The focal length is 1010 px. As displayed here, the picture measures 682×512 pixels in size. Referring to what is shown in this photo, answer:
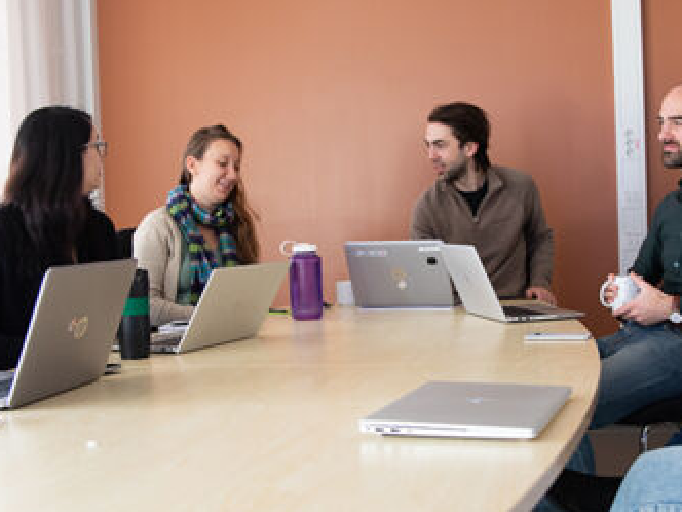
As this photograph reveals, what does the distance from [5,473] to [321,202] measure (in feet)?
13.0

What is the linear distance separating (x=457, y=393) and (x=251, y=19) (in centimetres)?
397

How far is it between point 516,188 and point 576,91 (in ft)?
2.60

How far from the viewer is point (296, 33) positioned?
5127 mm

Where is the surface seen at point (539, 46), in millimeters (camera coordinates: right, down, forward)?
(942, -993, 4794)

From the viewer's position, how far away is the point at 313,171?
16.9 feet

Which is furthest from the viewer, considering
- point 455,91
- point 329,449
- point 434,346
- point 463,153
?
point 455,91

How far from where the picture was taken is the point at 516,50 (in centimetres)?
483

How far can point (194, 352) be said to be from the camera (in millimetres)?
2294

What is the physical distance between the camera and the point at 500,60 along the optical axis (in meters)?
4.86

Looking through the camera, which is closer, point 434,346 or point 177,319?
point 434,346

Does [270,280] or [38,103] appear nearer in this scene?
[270,280]

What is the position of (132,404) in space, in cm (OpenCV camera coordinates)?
(-34, 24, 167)

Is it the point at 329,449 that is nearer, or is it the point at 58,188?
the point at 329,449

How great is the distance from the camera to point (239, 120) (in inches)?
205

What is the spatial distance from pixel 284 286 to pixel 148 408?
2360mm

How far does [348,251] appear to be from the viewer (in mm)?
3018

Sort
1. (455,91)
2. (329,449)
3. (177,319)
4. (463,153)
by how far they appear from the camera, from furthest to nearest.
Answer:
(455,91) > (463,153) > (177,319) > (329,449)

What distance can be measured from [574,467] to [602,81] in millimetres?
2564

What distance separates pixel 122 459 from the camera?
1.28m

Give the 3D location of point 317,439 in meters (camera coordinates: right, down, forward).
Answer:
(-0.03, 0.24, 1.35)

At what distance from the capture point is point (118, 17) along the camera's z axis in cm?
537

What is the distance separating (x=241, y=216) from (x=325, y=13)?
2.01 m
